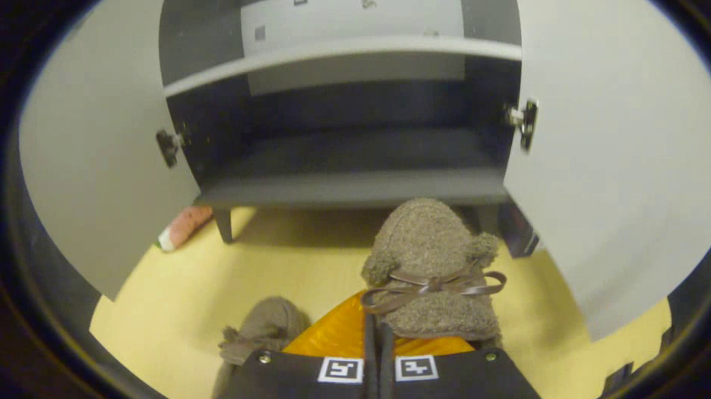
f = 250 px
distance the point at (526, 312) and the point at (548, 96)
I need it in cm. Best guess: 31.3 cm.
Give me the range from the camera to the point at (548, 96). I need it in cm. Its depth is about 16.1 cm.
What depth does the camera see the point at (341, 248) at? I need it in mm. Around 401 mm.
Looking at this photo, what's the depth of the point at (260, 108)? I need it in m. 0.539 m from the camera.
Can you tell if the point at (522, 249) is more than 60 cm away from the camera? no
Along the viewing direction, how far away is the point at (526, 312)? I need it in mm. Roughly 245 mm.
